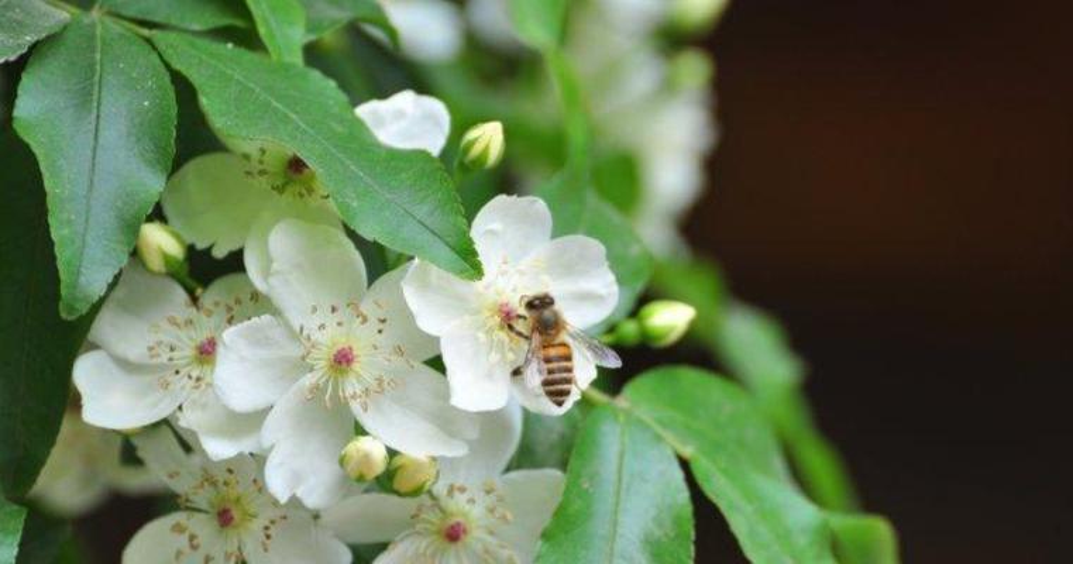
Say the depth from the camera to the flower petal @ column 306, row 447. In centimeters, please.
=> It's roughly 25.8 cm from the lens.
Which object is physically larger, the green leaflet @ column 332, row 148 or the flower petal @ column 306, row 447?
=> Probably the green leaflet.
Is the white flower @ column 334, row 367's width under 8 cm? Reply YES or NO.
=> YES.
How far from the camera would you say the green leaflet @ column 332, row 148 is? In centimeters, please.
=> The green leaflet @ column 332, row 148 sits about 25.6 cm away.
